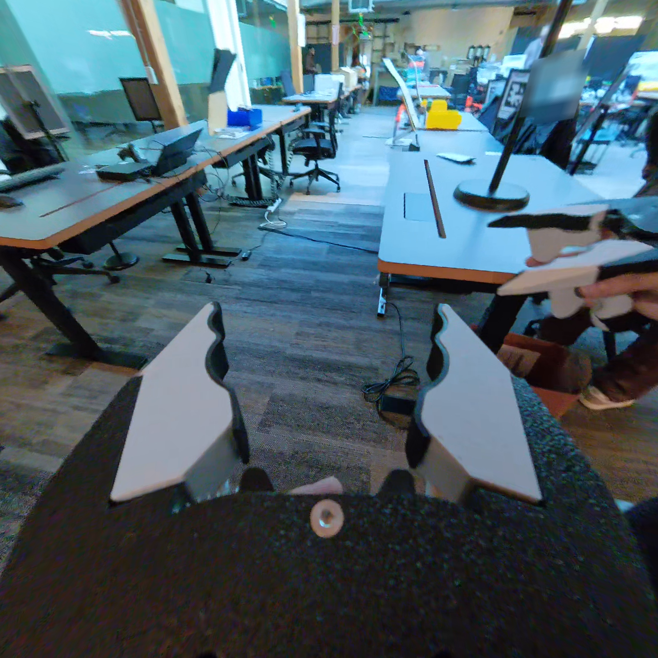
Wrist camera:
point <302, 250> or point <98, 180> farther away ... point <302, 250>
point <43, 73> camera depth ... 283 centimetres
direct distance point <501, 443>–point <356, 239> ... 258 centimetres
